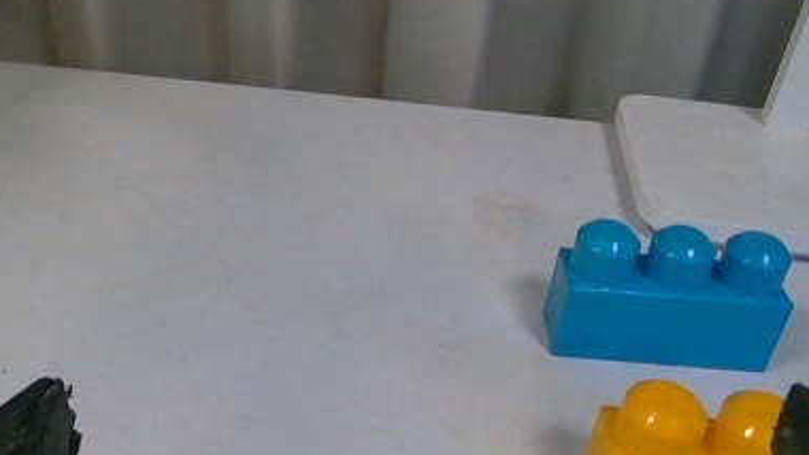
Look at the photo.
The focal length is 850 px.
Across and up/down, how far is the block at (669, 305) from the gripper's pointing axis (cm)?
The gripper should go 13.0 centimetres right and 12.9 centimetres down.
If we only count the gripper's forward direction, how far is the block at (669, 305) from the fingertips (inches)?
About 8.6 inches.
